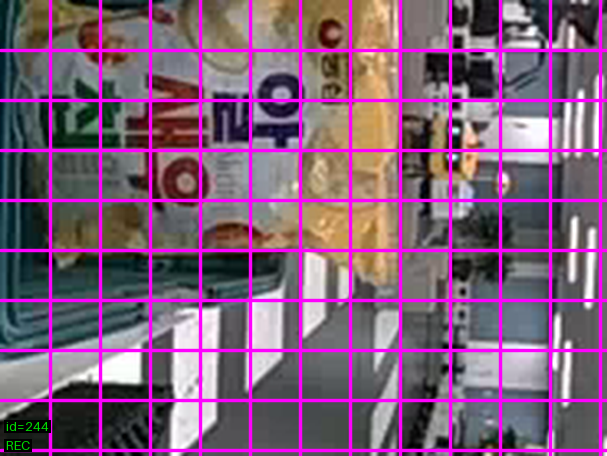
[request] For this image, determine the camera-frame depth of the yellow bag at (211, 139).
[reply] Roughly 0.42 m.
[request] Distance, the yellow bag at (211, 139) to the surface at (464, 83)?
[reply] Roughly 8.91 m.
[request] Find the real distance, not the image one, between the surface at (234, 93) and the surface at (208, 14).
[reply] Roughly 0.05 m.
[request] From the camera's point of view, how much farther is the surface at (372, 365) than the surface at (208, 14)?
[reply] Roughly 6.24 m.
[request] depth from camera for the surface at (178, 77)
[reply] Roughly 0.42 m.
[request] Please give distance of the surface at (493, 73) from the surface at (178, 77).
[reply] Roughly 9.44 m.
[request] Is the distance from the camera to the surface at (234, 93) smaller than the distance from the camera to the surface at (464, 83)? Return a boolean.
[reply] True
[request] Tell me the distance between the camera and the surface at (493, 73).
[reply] Roughly 9.26 m.
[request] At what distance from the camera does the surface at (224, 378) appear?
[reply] Roughly 3.04 m.
